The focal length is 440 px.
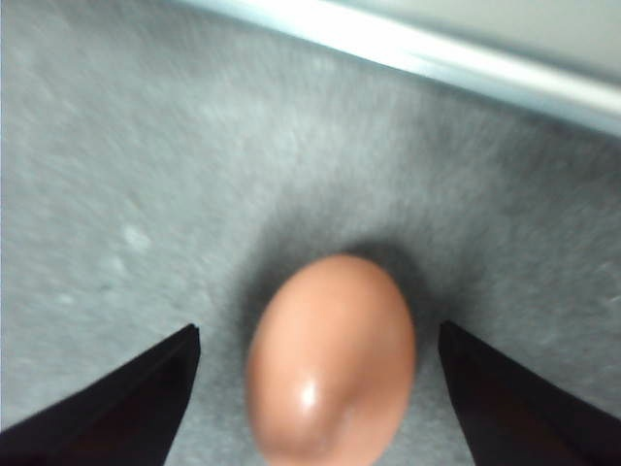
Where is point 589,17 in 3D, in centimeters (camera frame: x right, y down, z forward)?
(6.1, -4.8, 9.9)

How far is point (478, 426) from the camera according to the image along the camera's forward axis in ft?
0.322

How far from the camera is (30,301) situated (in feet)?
0.501

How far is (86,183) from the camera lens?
15.9cm

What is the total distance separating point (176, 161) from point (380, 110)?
76 mm

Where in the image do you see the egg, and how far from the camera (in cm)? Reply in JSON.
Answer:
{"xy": [332, 360], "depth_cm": 10.6}

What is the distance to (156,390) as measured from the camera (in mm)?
97

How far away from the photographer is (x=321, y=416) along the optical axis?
0.105m

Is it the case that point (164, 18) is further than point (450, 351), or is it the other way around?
point (164, 18)

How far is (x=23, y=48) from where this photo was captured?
0.174 meters

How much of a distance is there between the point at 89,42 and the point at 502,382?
0.183 metres

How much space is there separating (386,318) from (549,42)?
3.14 inches

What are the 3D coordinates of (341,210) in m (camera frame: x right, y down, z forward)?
(0.008, -0.007, 0.149)

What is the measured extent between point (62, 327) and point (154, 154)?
6.7cm

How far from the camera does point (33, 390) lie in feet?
0.481

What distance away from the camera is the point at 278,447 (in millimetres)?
108

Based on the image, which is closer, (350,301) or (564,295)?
(350,301)
